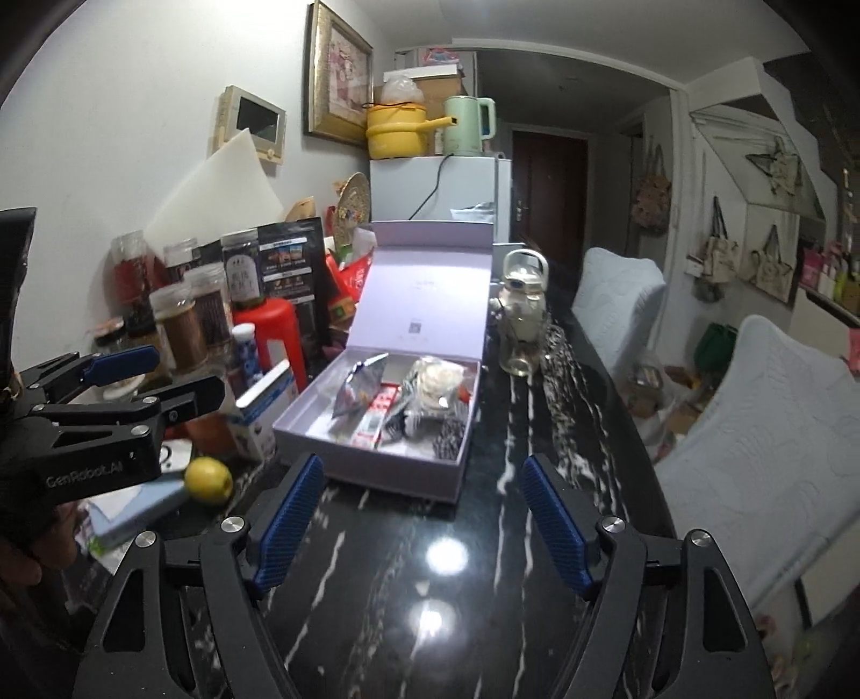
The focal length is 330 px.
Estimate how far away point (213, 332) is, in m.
0.369
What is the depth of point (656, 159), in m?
1.549
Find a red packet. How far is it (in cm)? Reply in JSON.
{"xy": [373, 416], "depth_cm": 44.0}
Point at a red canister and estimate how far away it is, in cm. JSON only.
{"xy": [274, 334], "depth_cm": 43.7}
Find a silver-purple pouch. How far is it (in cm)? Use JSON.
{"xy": [357, 395], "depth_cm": 42.1}
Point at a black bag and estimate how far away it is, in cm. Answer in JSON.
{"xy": [290, 264], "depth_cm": 51.4}
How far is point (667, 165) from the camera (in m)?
1.416
